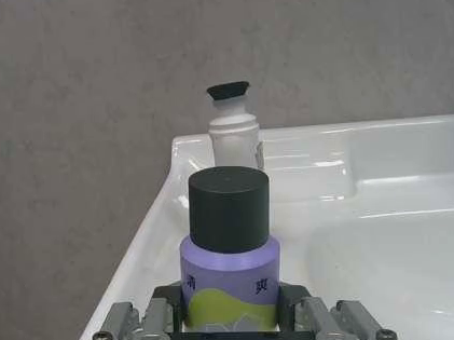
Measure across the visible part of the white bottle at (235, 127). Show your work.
True size ≈ 3.7 cm
Opposite edges: (209, 131), (257, 124)
Apparent size = √((257 - 209)² + (131 - 124)²) = 49 px
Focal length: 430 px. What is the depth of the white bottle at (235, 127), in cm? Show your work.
Distance from the camera = focal length × true size / apparent size = 430 × 3.7 / 49 = 32.5 cm
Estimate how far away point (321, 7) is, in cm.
47.5
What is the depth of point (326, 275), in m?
0.40
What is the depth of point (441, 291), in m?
0.42
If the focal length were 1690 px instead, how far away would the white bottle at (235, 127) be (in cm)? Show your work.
Distance from the camera = focal length × true size / apparent size = 1690 × 3.7 / 49 = 127.6 cm
